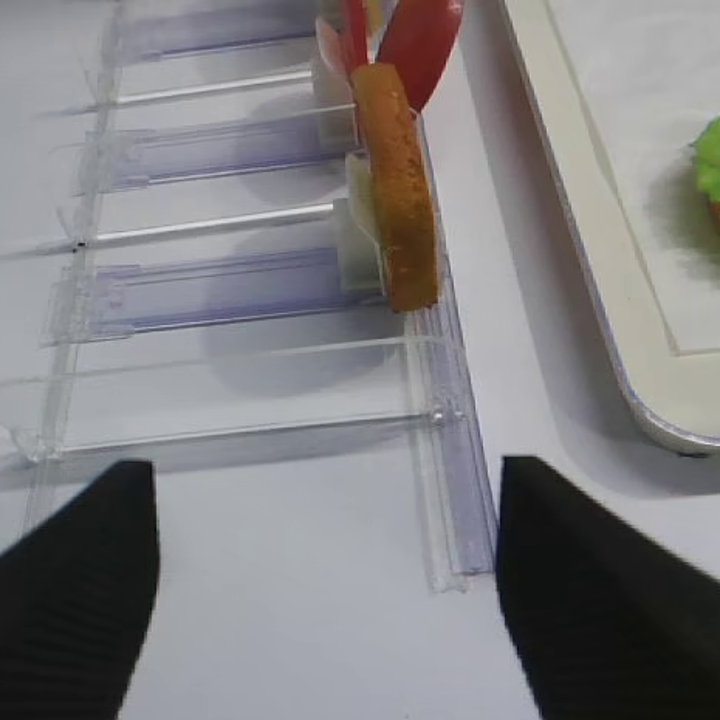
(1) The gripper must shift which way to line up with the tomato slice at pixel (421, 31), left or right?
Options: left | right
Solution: right
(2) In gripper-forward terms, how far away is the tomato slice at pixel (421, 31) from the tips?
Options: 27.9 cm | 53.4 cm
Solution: 27.9 cm
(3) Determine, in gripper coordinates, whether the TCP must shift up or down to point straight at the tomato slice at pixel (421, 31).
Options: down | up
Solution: up
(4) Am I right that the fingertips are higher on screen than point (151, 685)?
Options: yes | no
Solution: yes
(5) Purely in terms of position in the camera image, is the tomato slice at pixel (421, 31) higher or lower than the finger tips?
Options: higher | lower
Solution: higher
